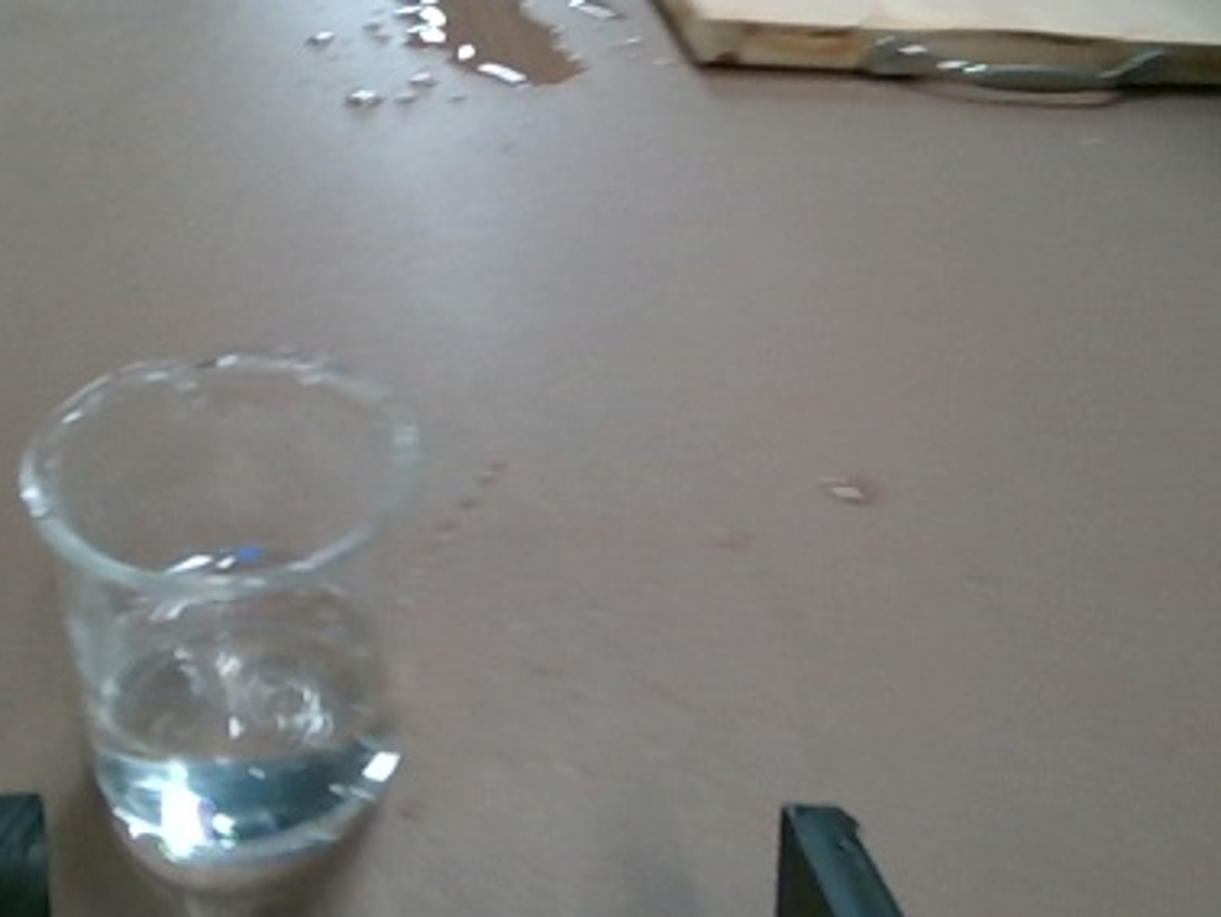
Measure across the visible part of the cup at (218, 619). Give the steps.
Real size ≈ 7.8 cm
Endpoints: (218, 356), (218, 886)
Apparent size = 886 - 356 = 530 px
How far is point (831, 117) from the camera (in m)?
0.416
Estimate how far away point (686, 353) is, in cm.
29.3
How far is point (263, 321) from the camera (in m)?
0.290
